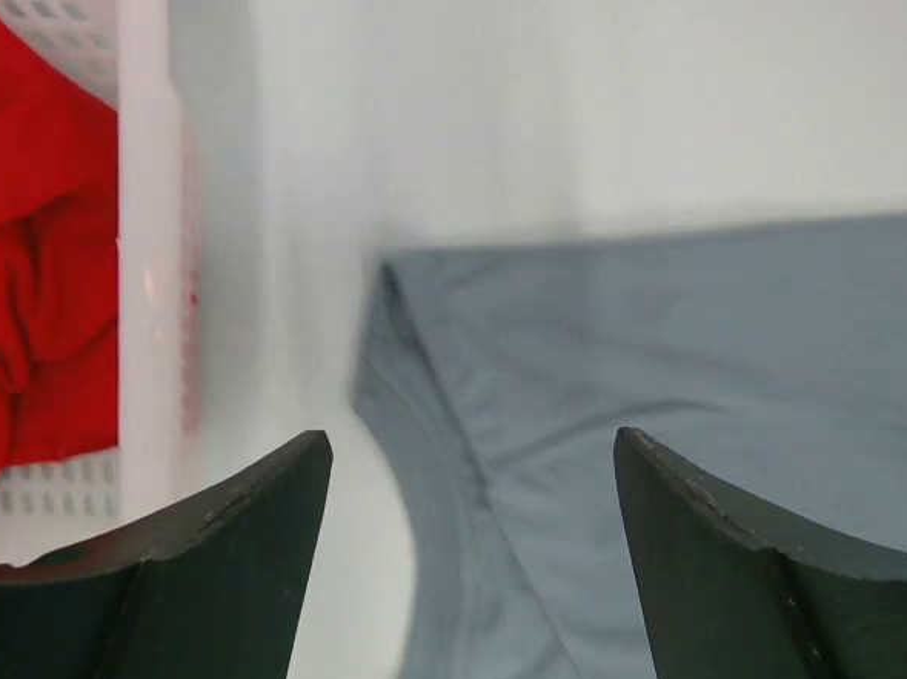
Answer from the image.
Suppose the grey t-shirt at (672, 400) gets nudged to the right in the picture; would it end up more centred?
No
Compared with the spot now at the image centre, does the red t-shirt at (42, 292) slip out of the picture earlier or later when the camera turns left?
Later
